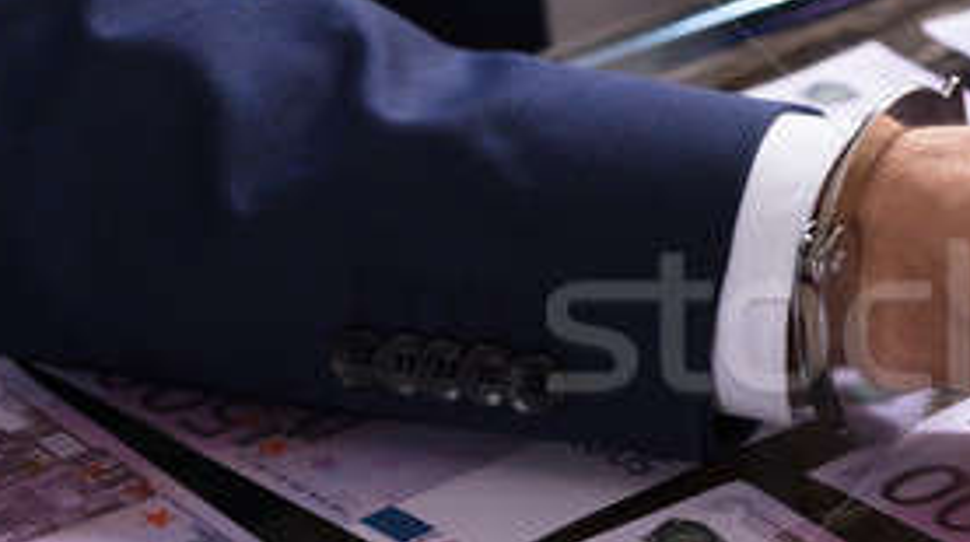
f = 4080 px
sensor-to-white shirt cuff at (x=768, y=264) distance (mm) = 925
